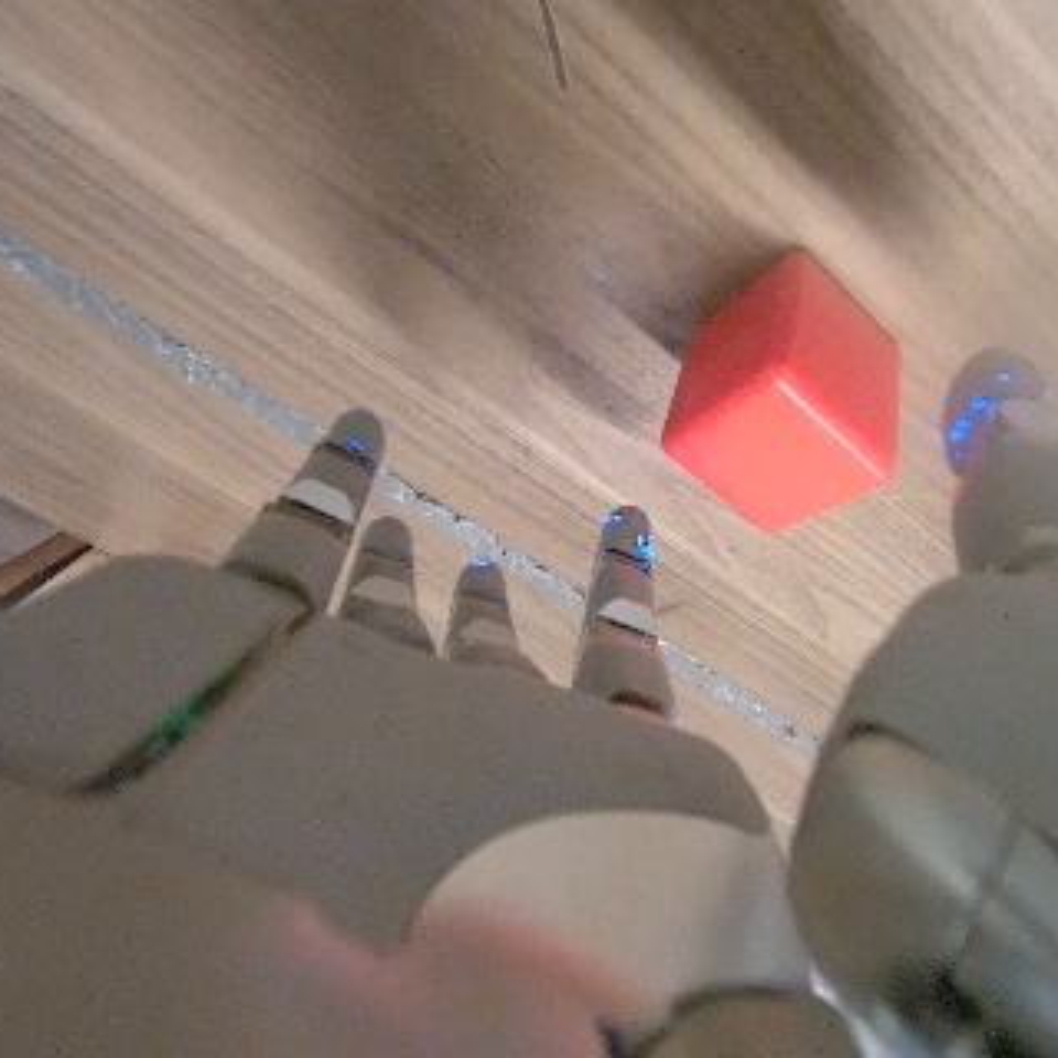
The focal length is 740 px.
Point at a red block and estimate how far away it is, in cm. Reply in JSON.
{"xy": [785, 391], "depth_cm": 15.4}
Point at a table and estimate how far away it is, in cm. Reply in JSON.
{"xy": [216, 97], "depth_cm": 19.0}
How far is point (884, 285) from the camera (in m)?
0.179
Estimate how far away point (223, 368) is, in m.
0.278
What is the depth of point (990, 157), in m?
0.150
